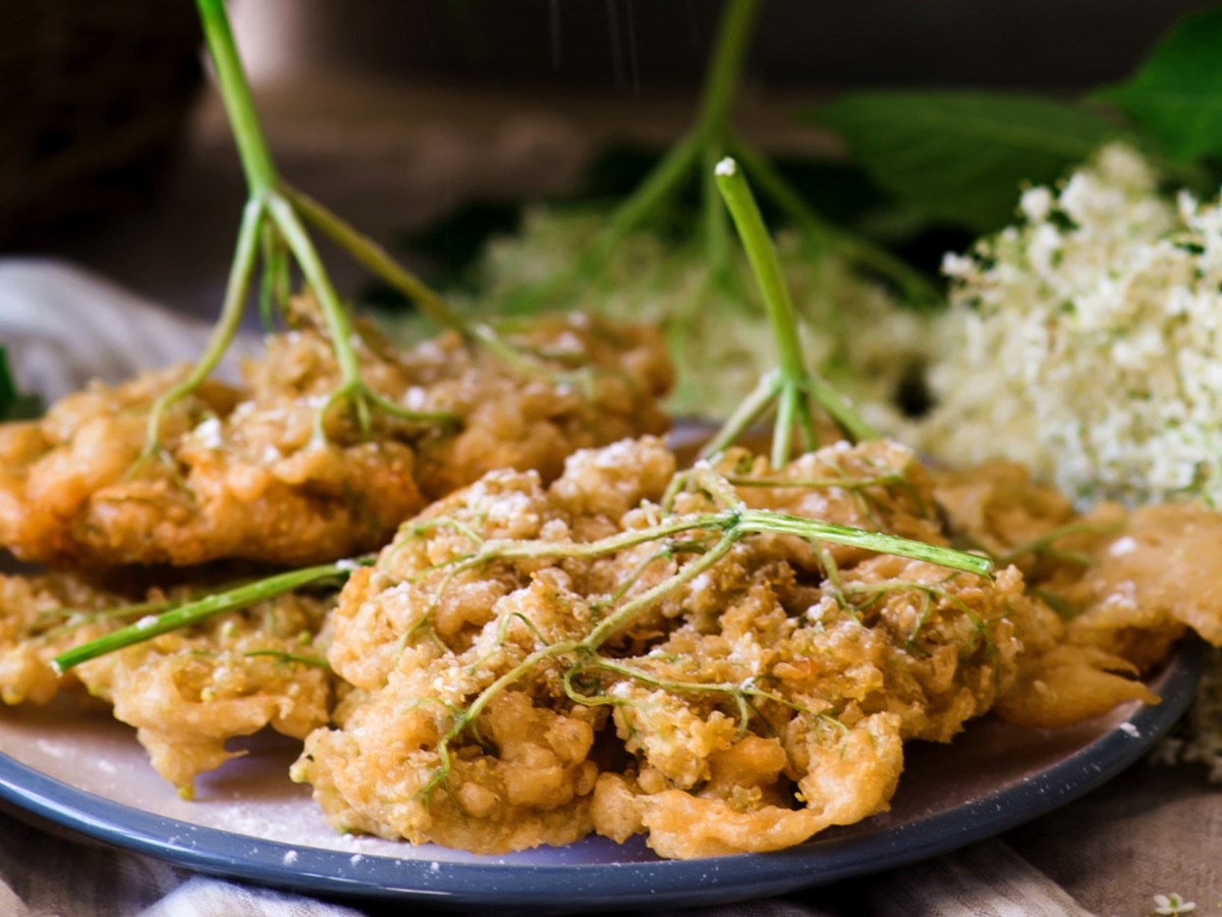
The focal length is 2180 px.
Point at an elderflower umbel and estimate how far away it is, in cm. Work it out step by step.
Location: (719, 311)
Edge pixels: (484, 256), (924, 362)
Apparent size = √((924 − 484)² + (362 − 256)²) = 453 px
Real size ≈ 10.5 cm
Depth = focal length × real size / apparent size = 2180 × 10.5 / 453 = 50.5 cm
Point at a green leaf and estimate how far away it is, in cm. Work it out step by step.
Location: (963, 148)
Edge pixels: (814, 118), (1112, 136)
Apparent size = √((1112 − 814)² + (136 − 118)²) = 299 px
Real size ≈ 6.7 cm
Depth = focal length × real size / apparent size = 2180 × 6.7 / 299 = 48.8 cm
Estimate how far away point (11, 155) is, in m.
0.528
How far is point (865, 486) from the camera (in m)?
0.322
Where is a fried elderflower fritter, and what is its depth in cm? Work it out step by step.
Location: (660, 677)
Edge pixels: (306, 744), (1045, 609)
Apparent size = √((1045 − 306)² + (744 − 609)²) = 751 px
Real size ≈ 10.2 cm
Depth = focal length × real size / apparent size = 2180 × 10.2 / 751 = 29.6 cm
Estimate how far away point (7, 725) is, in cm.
32.2
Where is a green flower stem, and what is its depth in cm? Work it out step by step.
Location: (731, 525)
Edge pixels: (456, 564), (988, 557)
Apparent size = √((988 − 456)² + (564 − 557)²) = 532 px
Real size ≈ 7.2 cm
Depth = focal length × real size / apparent size = 2180 × 7.2 / 532 = 29.5 cm
